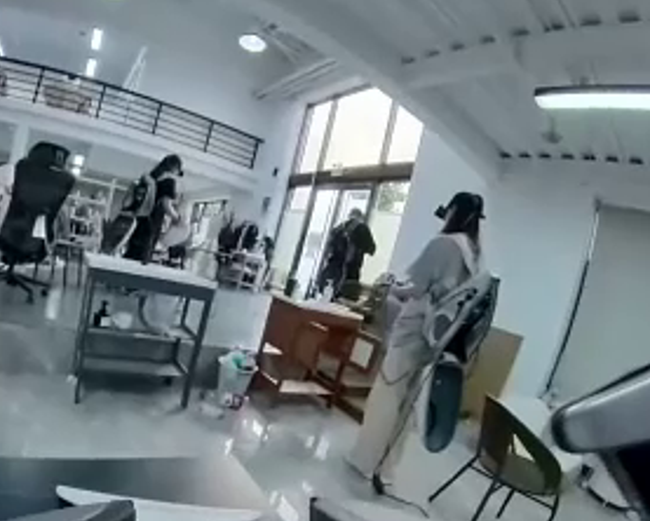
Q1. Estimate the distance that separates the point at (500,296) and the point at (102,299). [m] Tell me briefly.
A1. Close to 3.89 m.

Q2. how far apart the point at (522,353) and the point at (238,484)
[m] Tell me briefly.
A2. 4.05 m

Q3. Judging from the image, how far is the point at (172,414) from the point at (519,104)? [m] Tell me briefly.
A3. Just about 3.64 m.

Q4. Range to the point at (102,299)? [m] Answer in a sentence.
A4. It's about 1.63 m away.

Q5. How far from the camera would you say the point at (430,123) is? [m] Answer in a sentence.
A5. Its depth is about 3.39 m.

